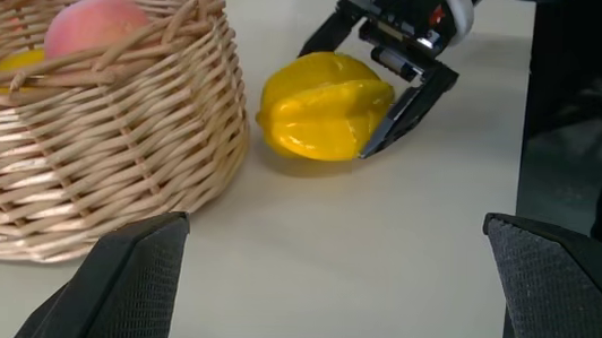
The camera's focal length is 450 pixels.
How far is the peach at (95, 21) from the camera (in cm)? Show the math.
Real span ≈ 5.8 cm
Endpoints: (47, 34), (142, 10)
Apparent span = √((142 - 47)² + (34 - 10)²) = 98 px
Distance = focal length × real span / apparent span = 450 × 5.8 / 98 = 26.6 cm
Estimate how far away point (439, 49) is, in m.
0.29
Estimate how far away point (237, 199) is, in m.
0.27
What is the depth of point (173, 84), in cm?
21.5
